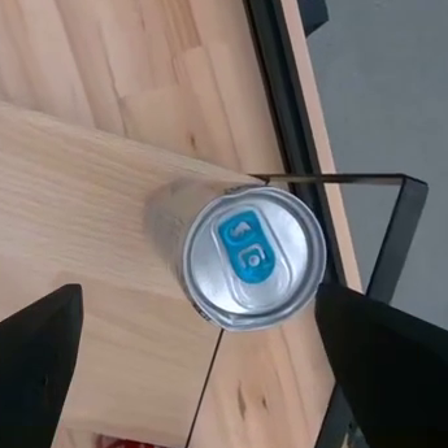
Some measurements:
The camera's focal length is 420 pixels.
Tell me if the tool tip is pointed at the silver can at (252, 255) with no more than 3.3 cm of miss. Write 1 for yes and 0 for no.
1

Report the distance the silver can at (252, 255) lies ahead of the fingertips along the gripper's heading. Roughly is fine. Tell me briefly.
Looks like 4 cm.

